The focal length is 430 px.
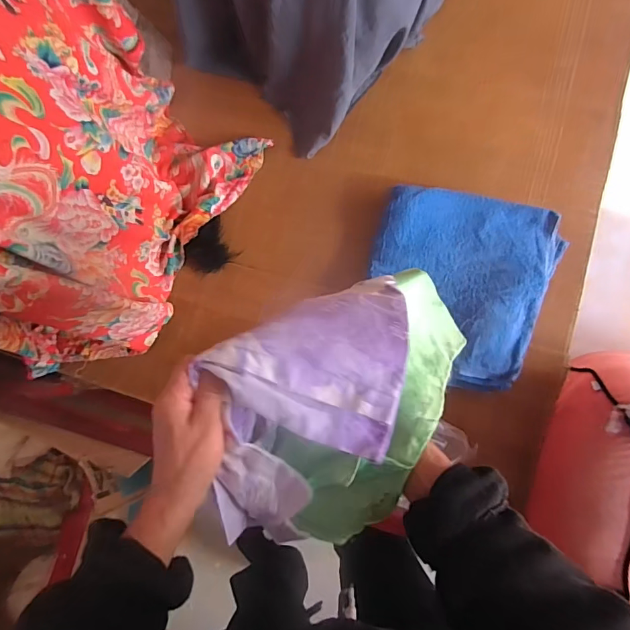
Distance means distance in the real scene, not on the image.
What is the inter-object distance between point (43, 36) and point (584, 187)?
0.963 meters

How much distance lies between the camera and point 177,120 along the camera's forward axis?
0.983 metres

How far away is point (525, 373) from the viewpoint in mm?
850

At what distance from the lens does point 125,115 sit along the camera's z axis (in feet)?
2.714

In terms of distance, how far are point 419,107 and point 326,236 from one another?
330 millimetres

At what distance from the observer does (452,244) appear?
843 mm

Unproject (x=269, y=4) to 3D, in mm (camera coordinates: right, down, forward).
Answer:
(-80, -542, 754)

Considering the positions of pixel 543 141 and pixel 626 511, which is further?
pixel 543 141

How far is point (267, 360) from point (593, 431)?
587 millimetres

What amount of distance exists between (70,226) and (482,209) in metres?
0.718

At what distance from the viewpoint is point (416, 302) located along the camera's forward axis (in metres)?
0.532

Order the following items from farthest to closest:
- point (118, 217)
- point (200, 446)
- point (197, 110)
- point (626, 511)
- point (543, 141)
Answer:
point (197, 110), point (543, 141), point (118, 217), point (626, 511), point (200, 446)

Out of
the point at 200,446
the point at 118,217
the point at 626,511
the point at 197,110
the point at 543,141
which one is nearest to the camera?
the point at 200,446

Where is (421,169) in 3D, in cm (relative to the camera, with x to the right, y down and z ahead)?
(21.9, -30.0, 89.3)

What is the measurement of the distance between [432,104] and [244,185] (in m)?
0.434

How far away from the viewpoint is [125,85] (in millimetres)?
785

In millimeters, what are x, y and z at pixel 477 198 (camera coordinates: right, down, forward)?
(316, -226, 841)

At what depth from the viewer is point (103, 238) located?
713mm

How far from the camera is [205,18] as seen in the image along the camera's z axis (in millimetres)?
850

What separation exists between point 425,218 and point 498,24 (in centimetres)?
48.0

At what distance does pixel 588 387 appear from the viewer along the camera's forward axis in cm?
77.0

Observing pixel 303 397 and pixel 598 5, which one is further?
pixel 598 5

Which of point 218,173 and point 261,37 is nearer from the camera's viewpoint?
point 261,37
